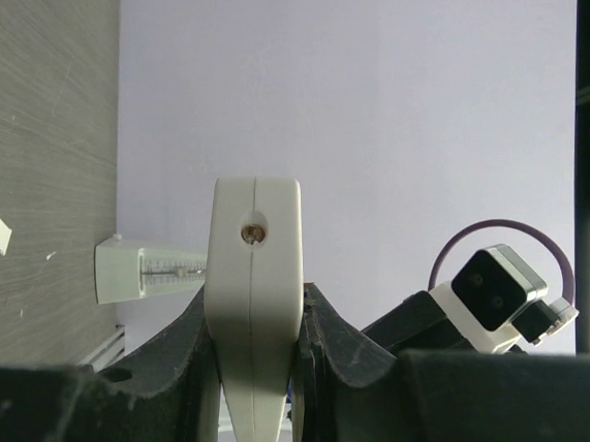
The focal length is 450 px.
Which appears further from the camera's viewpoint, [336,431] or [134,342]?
[134,342]

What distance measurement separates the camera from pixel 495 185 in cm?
92.6

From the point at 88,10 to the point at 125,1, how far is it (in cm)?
23.1

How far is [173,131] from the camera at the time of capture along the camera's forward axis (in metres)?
0.84

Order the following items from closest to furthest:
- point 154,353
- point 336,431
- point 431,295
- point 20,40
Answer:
point 336,431, point 154,353, point 431,295, point 20,40

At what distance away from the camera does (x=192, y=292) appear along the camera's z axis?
837mm

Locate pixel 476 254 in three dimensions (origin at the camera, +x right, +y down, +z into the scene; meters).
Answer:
(0.113, 0.021, 0.284)

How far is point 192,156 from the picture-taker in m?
0.84

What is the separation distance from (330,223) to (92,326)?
18.16 inches

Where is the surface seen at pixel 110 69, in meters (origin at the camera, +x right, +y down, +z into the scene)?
(-0.313, -0.256, 0.741)

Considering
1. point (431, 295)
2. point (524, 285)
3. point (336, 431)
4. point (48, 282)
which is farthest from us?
point (48, 282)

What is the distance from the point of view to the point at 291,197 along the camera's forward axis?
9.7cm

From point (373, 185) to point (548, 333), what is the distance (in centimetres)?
63.4

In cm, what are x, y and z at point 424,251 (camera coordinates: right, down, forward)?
(25.5, 6.1, 89.9)

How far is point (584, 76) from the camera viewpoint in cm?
256.4

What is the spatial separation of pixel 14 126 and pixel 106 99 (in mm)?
323

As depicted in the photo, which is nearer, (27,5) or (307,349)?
(307,349)

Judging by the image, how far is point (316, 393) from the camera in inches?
3.05

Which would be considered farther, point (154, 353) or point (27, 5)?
point (27, 5)

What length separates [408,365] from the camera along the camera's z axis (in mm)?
39

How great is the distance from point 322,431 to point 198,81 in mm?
856

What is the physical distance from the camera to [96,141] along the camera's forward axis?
26.60 inches

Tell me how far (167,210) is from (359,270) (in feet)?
1.26
